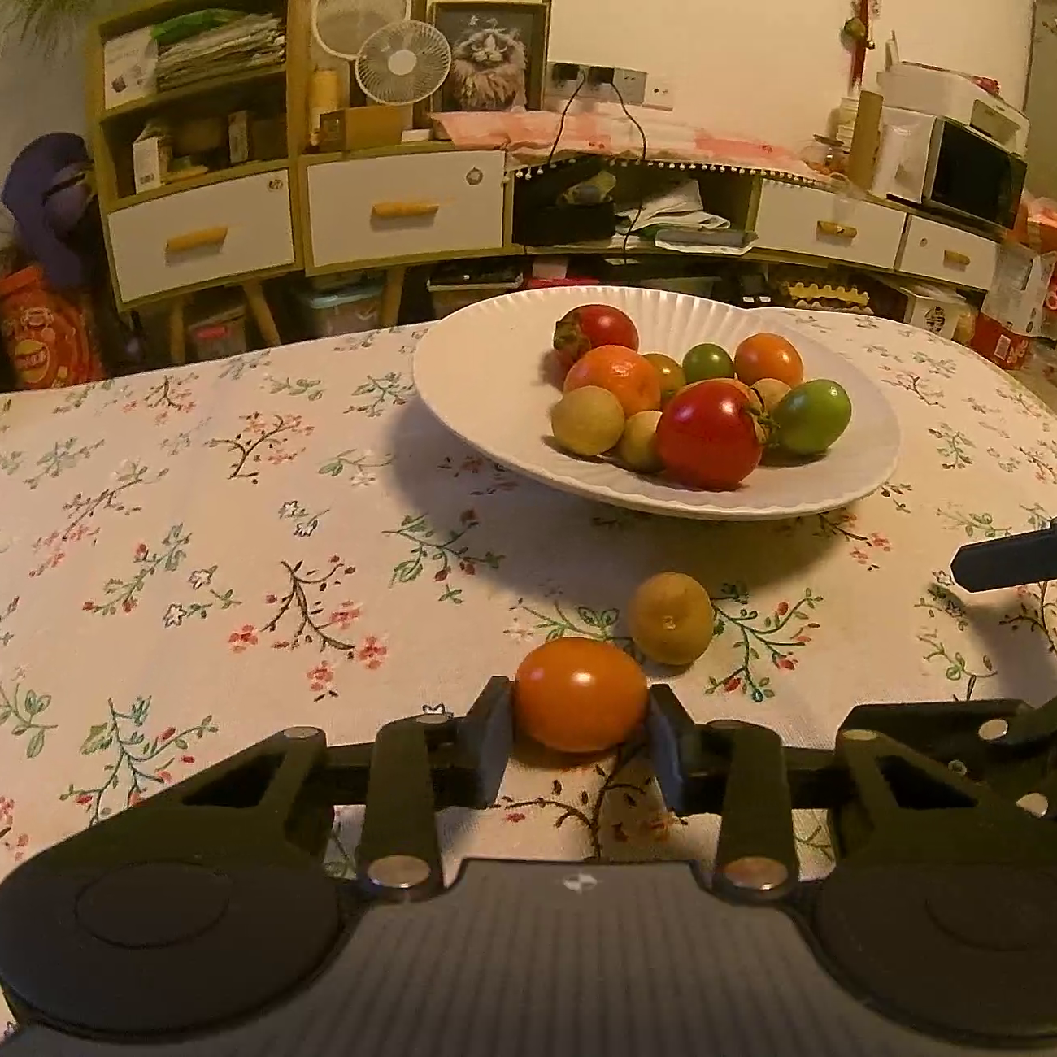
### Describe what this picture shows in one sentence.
A black and grey two-fingered gripper holds a small orange fruit above a floral tablecloth, with a white plate of colourful tomatoes and other small round fruits behind it and cabinets along the wall.

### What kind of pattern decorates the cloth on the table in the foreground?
Sprigs of flowers and leaves

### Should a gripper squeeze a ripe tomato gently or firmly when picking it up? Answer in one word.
Gently

